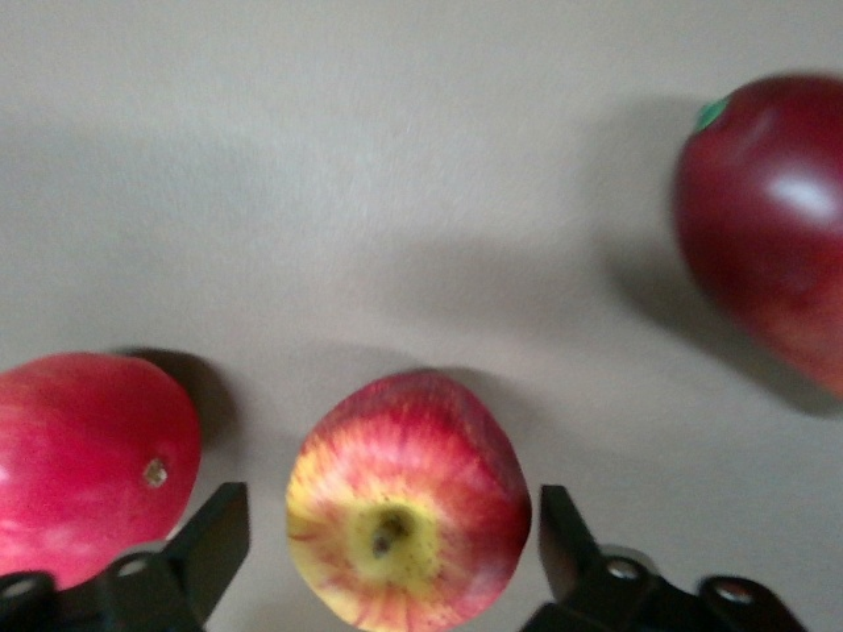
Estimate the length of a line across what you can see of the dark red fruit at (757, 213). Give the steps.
Physical size ≈ 6.7 cm
Edges: (757, 80), (757, 337)
Size in pixels = 337 − 80 = 257 px
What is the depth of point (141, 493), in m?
0.151
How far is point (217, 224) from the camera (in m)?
0.187
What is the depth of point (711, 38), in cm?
15.7
